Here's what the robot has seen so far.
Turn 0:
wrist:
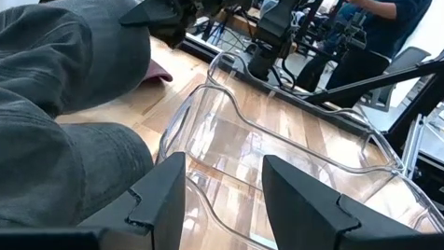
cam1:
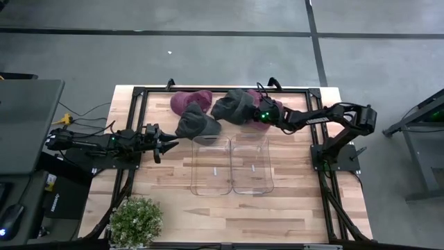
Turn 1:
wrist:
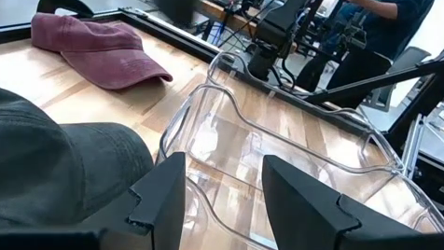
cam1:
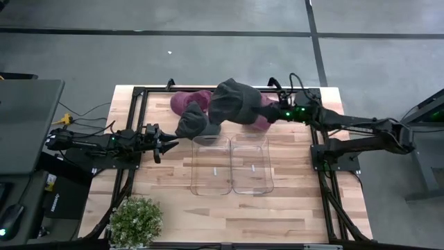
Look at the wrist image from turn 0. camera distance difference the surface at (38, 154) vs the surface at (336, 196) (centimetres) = 14.2
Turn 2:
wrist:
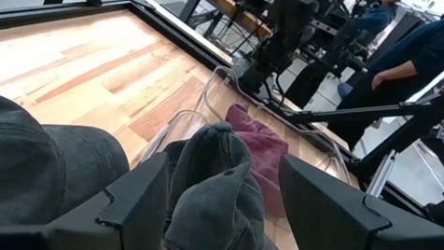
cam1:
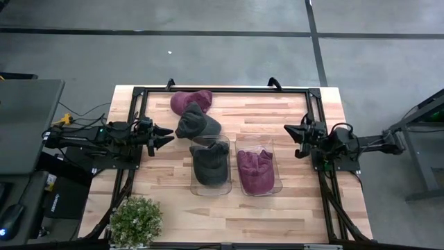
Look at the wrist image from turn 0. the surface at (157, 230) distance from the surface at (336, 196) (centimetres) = 4.3
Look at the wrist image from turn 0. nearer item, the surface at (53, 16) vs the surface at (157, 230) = surface at (157, 230)
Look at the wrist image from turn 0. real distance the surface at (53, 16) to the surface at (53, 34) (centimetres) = 2.0
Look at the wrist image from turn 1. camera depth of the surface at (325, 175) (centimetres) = 50.7
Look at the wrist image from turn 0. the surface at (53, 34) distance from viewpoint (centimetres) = 29.3
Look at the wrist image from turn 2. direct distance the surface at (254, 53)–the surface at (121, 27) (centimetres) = 32.5
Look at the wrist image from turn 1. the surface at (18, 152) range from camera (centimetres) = 20.7
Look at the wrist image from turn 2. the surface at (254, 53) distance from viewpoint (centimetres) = 74.8
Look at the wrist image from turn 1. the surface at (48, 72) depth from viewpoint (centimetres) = 41.5
